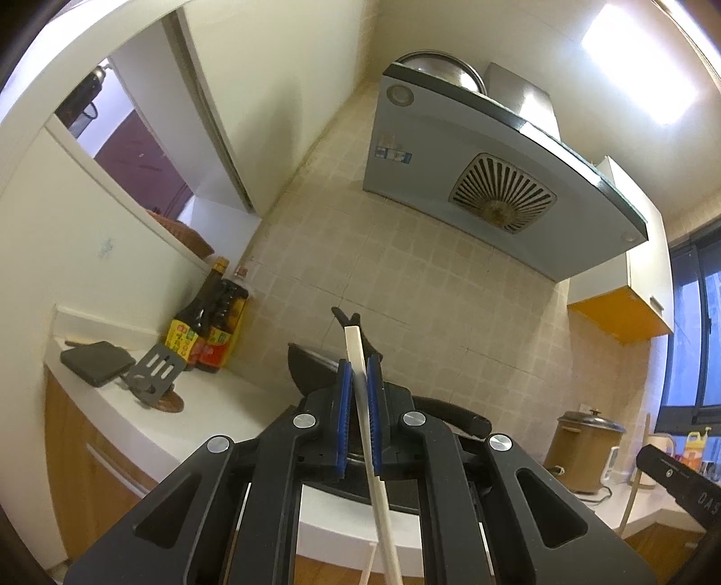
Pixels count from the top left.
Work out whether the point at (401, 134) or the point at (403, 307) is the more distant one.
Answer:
the point at (403, 307)
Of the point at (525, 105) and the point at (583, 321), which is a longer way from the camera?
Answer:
the point at (583, 321)
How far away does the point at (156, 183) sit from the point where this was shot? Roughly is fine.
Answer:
89 cm
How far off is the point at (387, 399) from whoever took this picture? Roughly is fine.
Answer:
9 cm
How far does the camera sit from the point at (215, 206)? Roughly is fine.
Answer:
86 cm
